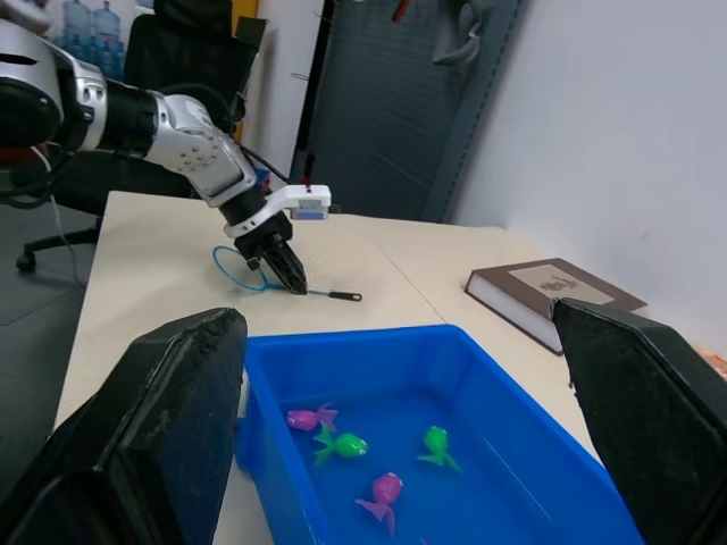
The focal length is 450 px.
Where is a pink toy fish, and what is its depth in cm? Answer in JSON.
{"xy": [387, 487], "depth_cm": 28.8}
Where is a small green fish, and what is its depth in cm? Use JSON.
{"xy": [349, 445], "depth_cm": 31.1}
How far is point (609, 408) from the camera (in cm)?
7.9
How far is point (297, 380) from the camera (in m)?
0.325
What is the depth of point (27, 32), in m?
0.308
